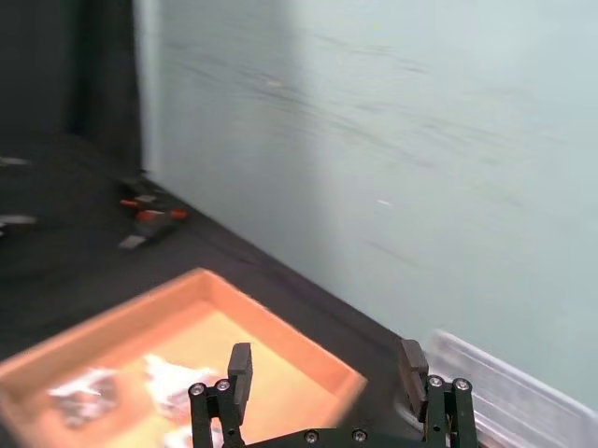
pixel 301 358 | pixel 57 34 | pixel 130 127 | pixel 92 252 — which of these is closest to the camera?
pixel 301 358

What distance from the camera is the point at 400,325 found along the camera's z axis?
2.495ft

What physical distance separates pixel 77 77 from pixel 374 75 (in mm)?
688

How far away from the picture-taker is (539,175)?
1.781 ft

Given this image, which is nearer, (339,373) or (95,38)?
(339,373)

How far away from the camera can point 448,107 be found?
59.4 cm

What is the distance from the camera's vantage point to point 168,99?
3.329 ft

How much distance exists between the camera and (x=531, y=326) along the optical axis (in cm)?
60.5

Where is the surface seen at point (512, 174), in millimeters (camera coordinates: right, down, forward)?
(330, -78, 563)

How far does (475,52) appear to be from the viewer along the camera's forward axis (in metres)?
0.553

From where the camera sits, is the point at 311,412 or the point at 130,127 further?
the point at 130,127

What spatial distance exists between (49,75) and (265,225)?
570 millimetres

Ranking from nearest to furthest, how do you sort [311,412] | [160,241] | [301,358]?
1. [311,412]
2. [301,358]
3. [160,241]

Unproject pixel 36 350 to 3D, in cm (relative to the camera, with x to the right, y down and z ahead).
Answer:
(-19.8, 9.5, 27.6)

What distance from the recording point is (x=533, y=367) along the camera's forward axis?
62.1 cm

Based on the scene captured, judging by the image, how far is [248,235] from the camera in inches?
37.87

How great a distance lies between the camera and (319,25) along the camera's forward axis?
0.691m

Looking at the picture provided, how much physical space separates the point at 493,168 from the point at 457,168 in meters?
0.055

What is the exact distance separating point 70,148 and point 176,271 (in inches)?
16.43

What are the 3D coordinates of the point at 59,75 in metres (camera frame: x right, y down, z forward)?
(-0.521, -0.327, 0.795)

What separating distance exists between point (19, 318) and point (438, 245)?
60.9cm

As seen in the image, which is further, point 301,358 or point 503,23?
point 503,23

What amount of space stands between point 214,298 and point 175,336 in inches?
2.36
